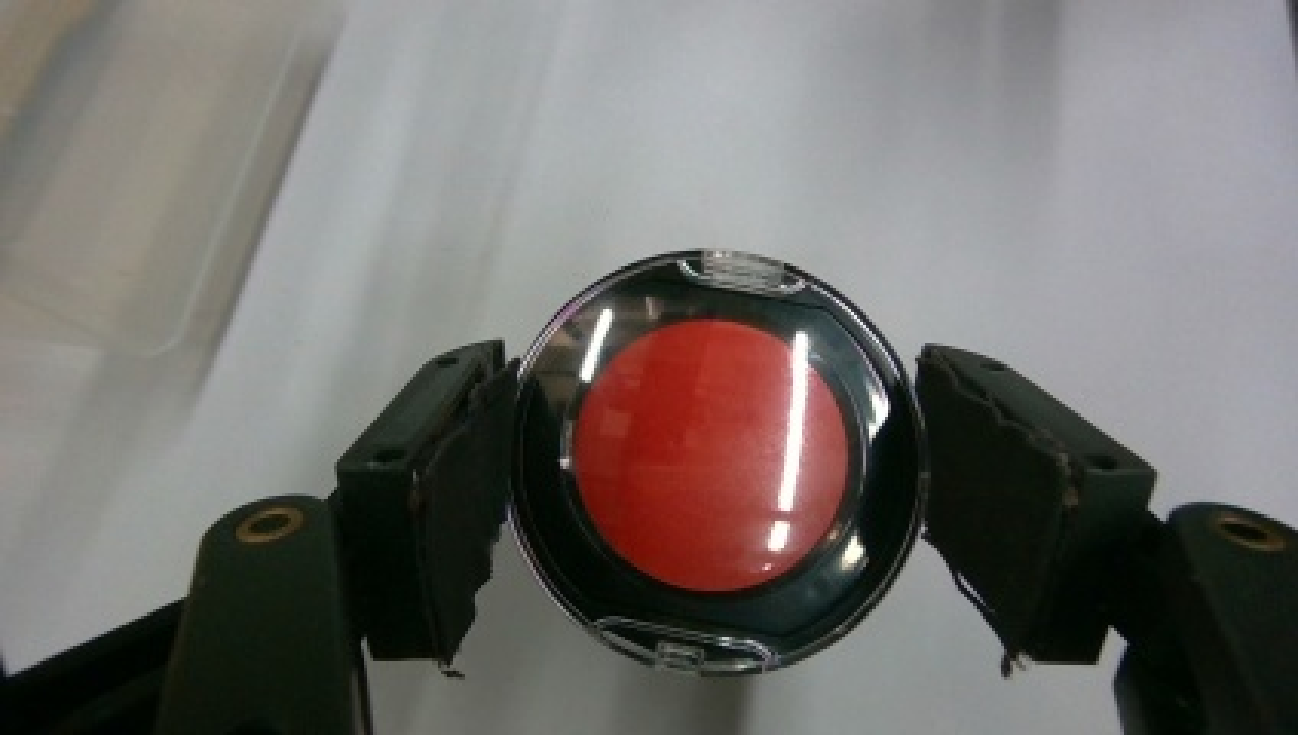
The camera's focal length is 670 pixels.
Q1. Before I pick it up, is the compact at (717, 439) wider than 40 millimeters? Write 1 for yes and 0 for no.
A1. 1

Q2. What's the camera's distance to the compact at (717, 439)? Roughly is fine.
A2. 3 inches or so.

